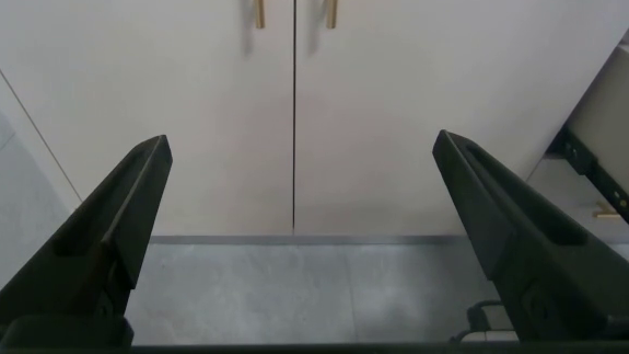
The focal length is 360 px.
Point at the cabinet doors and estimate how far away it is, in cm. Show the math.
Pixel: (399, 102)
Edge pixels: (296, 97), (579, 97)
Apparent span = 579 - 296 = 283 px
Physical span ≈ 36.2 cm
Distance from the camera = focal length × physical span / apparent span = 360 × 36.2 / 283 = 46.0 cm
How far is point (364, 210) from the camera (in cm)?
61.8
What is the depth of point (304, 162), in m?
0.53
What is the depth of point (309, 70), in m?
0.42
